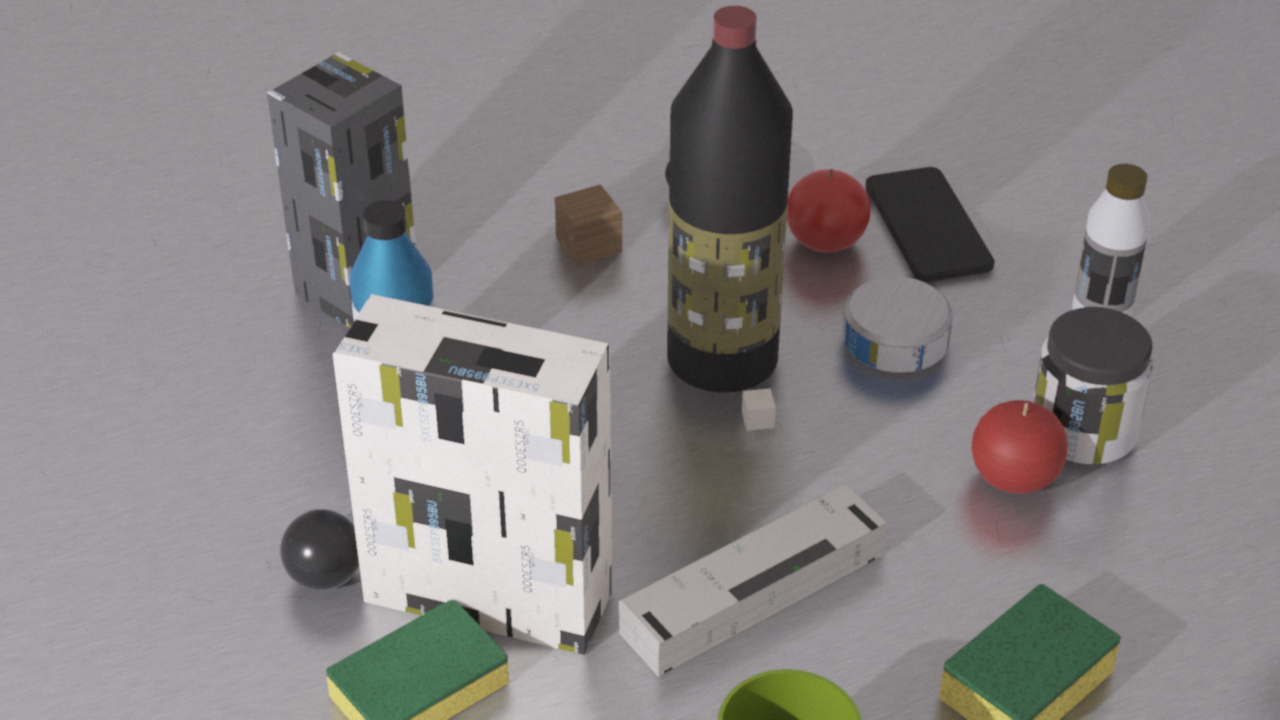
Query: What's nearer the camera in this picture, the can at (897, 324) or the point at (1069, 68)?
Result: The can at (897, 324).
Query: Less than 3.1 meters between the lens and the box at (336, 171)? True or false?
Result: True.
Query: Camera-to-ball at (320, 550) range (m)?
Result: About 1.43 meters.
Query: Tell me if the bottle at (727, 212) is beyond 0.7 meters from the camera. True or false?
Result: True.
